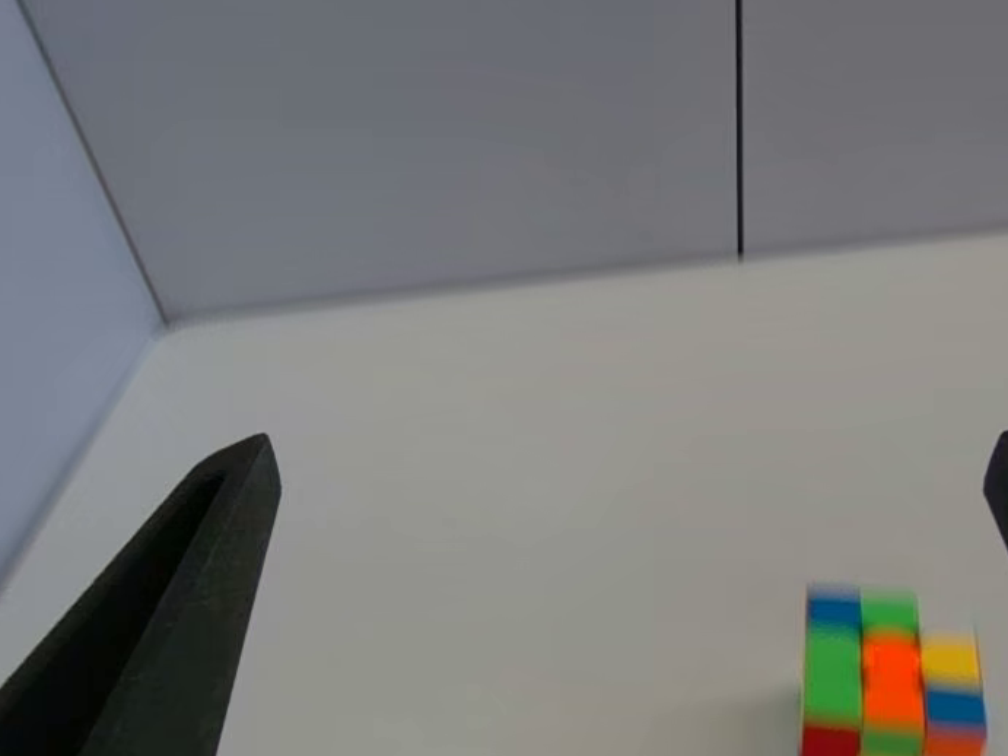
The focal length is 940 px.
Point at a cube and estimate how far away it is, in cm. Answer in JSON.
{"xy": [893, 710], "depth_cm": 28.8}
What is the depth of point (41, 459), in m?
0.514
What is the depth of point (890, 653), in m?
0.304
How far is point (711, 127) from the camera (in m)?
0.576
